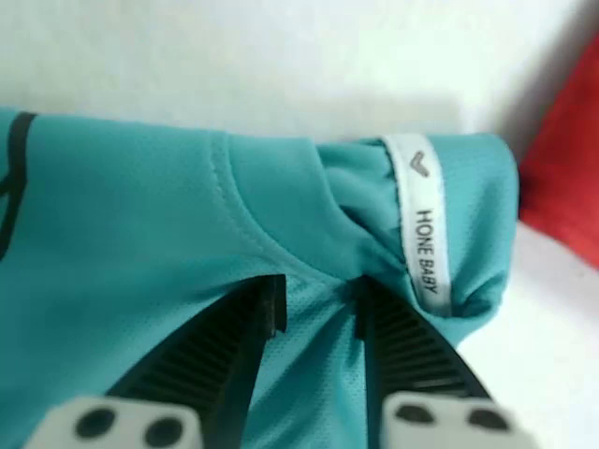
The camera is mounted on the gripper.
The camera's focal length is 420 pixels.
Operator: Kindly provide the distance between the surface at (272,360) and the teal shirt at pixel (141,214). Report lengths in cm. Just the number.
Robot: 5.5
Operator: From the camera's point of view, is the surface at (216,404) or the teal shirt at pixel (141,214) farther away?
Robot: teal shirt at pixel (141,214)
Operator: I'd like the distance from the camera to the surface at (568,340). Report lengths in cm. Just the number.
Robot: 12.0
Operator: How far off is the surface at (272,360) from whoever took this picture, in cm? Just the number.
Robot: 12.3
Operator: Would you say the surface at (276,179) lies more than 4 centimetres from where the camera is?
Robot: Yes.
